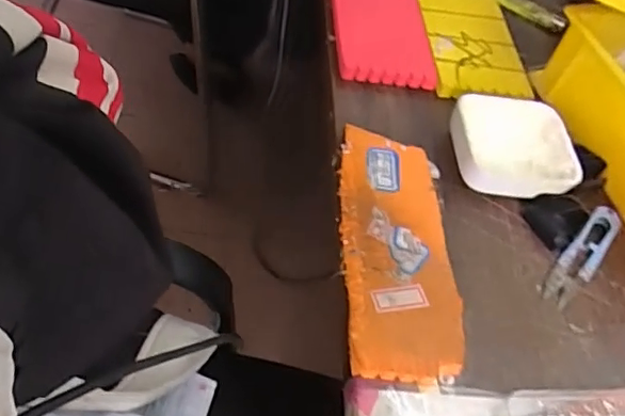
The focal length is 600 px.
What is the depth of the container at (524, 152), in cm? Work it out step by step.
Edge pixels: (452, 146), (574, 146)
Physical size ≈ 9.2 cm
Size in the image = 574 − 452 = 122 px
Depth = focal length × physical size ÷ size in the image = 600 × 9.2 ÷ 122 = 45.2 cm
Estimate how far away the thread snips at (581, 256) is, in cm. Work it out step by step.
Edge pixels: (613, 209), (546, 298)
Physical size ≈ 7.7 cm
Size in the image = √((613 − 546)² + (298 − 209)²) = 111 px
Depth = focal length × physical size ÷ size in the image = 600 × 7.7 ÷ 111 = 41.6 cm
